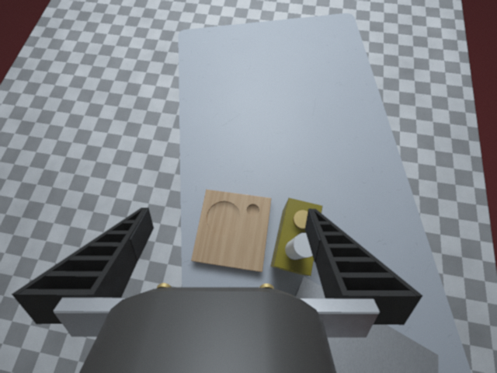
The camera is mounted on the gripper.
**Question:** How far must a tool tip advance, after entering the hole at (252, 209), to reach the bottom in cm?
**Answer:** ~0.5 centimeters.

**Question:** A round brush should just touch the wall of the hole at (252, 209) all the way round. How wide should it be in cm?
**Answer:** ~1.4 centimeters.

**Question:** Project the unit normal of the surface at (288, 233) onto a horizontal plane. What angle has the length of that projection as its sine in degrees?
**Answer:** ~0°.

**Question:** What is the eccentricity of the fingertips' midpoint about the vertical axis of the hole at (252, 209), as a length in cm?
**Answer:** ~3.7 centimeters.

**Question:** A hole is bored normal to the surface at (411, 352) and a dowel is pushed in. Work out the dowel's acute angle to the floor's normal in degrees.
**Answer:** ~22°.

